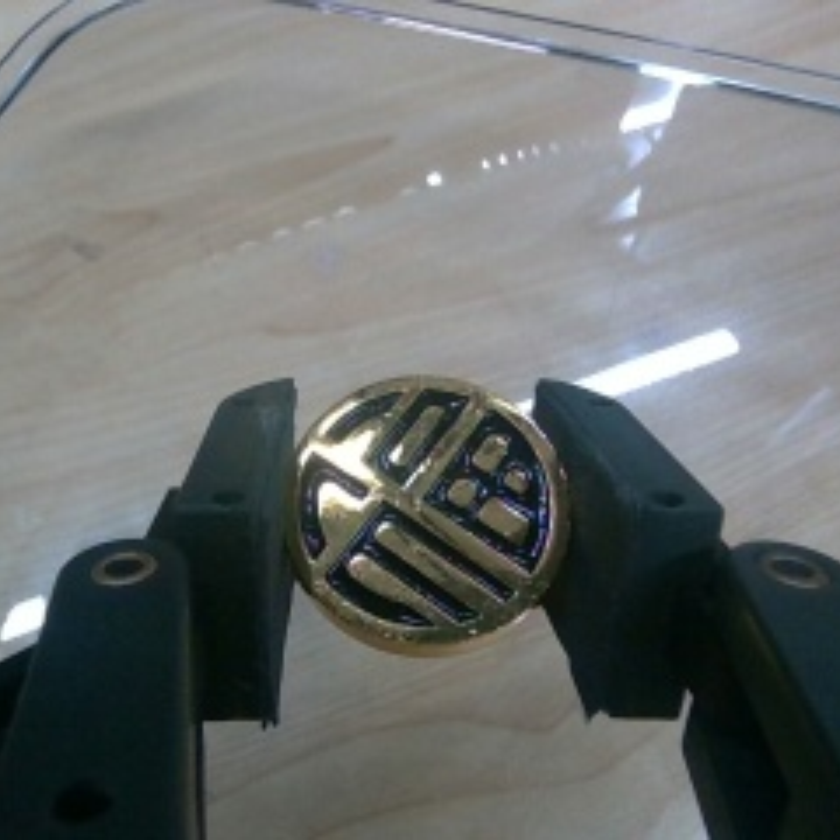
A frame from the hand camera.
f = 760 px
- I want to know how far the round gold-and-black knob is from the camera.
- Estimated at 9.3cm.
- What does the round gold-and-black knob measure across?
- It's about 3.3cm across.
